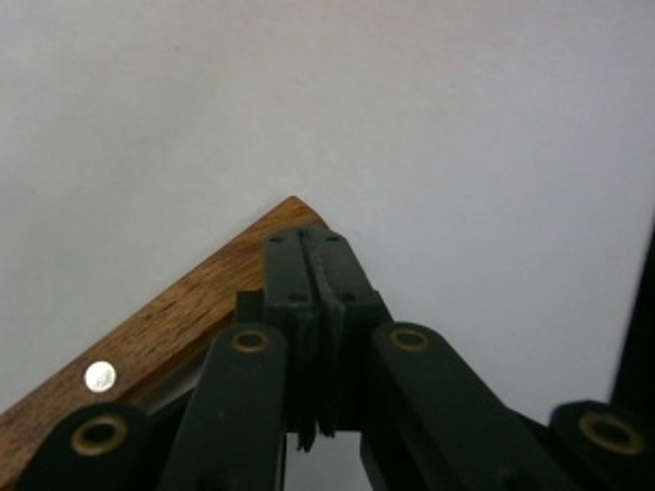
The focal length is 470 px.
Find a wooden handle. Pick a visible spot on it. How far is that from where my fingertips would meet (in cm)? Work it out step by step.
Where the fingertips would meet: pixel (302, 263), depth ≈ 11.4 cm
Wooden handle: pixel (169, 330), depth ≈ 9.0 cm
Forward = object depth − fingertip depth = 9.0 − 11.4 = -2.4 cm
Right of the fingertips ≈ -2.8 cm
Down from the fingertips ≈ 1.1 cm
Straight-line distance = √(forward² + right² + down²) = √((-2.4)² + (-2.8)² + 1.1²) = 3.8 cm
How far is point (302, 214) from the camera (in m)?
0.110
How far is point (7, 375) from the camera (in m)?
0.107
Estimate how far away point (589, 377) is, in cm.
11.1
